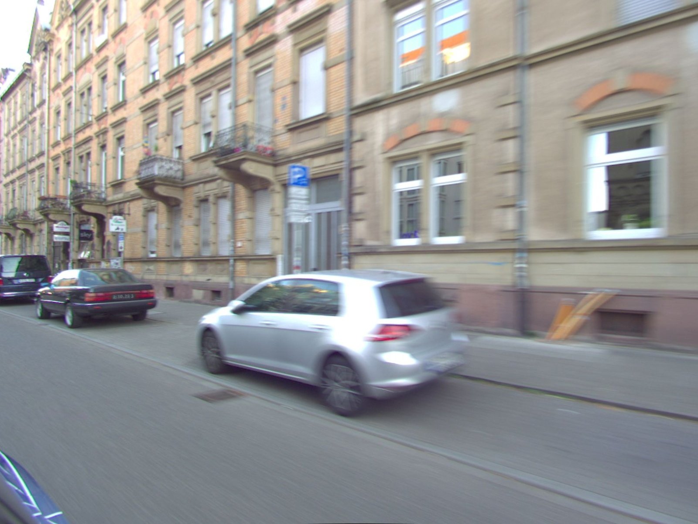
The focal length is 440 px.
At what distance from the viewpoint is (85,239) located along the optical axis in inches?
911

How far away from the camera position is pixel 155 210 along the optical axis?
18.4 meters

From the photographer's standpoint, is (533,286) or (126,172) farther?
(126,172)

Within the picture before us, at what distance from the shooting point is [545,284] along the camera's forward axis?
25.5 feet

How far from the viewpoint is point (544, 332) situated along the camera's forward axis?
25.1 feet

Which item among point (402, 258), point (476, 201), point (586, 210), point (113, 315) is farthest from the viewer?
point (113, 315)

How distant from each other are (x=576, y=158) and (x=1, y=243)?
4573cm

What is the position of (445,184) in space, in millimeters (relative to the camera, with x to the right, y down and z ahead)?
(2061, -1612, 9224)

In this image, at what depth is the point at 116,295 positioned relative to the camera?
1067cm

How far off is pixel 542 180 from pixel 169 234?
48.2 ft

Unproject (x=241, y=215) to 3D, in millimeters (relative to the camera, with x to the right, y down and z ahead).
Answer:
(-3473, -1465, 14225)

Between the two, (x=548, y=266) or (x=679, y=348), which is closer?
(x=679, y=348)

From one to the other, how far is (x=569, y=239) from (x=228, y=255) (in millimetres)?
10661

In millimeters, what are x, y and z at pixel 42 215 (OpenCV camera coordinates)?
(-17982, -2662, 26158)

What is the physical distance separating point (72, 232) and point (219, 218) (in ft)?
49.6

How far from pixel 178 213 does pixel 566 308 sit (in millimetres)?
14904

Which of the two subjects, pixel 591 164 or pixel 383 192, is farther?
pixel 383 192

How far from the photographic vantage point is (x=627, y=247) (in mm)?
6842

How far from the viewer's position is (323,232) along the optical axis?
11.9 metres

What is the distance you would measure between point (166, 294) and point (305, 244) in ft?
26.6

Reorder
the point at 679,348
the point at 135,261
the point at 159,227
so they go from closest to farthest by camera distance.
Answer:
1. the point at 679,348
2. the point at 159,227
3. the point at 135,261

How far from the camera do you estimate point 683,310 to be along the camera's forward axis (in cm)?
632

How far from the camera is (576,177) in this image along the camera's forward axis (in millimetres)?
7386
